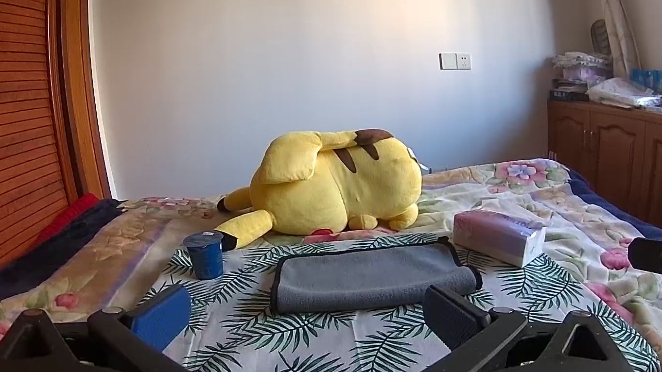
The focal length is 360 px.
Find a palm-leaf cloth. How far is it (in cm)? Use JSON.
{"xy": [305, 347], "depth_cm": 39.9}
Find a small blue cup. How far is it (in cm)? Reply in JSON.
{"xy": [204, 253], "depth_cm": 56.5}
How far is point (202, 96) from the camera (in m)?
1.720
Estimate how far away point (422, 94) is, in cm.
170.4
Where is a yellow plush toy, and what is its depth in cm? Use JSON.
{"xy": [334, 183], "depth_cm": 77.5}
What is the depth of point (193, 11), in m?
1.583
